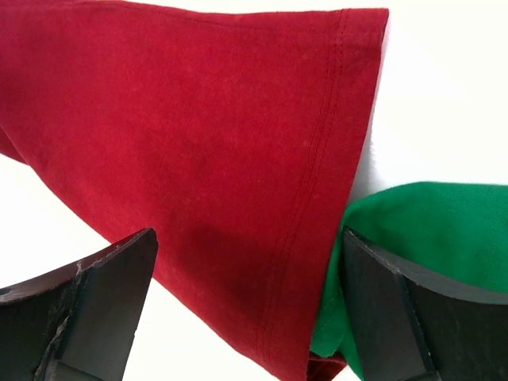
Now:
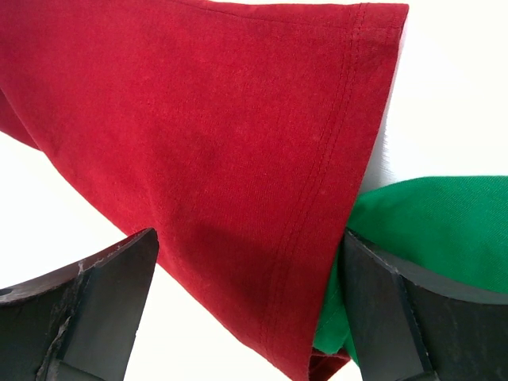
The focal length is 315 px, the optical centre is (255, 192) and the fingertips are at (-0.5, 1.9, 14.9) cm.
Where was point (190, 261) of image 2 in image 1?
[183, 270]
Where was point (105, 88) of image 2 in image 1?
[92, 100]
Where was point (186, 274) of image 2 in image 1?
[180, 283]
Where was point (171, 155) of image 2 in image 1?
[163, 165]
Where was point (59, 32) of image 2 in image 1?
[45, 47]
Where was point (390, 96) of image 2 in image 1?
[376, 98]
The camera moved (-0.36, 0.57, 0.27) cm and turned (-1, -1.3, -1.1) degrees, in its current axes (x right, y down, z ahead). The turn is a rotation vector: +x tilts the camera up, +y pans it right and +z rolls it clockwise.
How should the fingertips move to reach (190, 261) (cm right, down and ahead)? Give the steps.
Match in image 1: (183, 270)
Lens distortion: small
Without the rotation = (183, 270) rotated by (1, 1.3, 1.1) degrees = (189, 263)
Disparity in y = 263 - 261 = 2 px, too small to triangulate
Depth by eye ≈ 17.0 cm
Right of the camera = (x - centre x) × depth / focal length = (190 - 255) × 17.0 / 315 = -3.5 cm
Down from the camera = (y - centre y) × depth / focal length = (261 - 192) × 17.0 / 315 = 3.7 cm
Offset = (right, down, depth) - fingertips = (-3.5, 3.7, 17.0) - (-0.5, 1.9, 14.9) = (-3.0, 1.8, 2.1) cm
Would closing now pinch that exact spot? no
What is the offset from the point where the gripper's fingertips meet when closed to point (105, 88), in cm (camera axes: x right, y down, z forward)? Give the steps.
Match in image 1: (92, 100)
Lens distortion: small
Without the rotation = (92, 100) rotated by (1, 1.3, 1.1) degrees = (102, 92)
Disparity in y = 92 - 88 = 4 px, too small to triangulate
Depth by eye ≈ 21.5 cm
Right of the camera ≈ -10.4 cm
Down from the camera ≈ -7.2 cm
Offset = (right, down, depth) - fingertips = (-10.4, -7.2, 21.5) - (-0.5, 1.9, 14.9) = (-9.9, -9.1, 6.6) cm
Would closing now pinch that exact spot? no
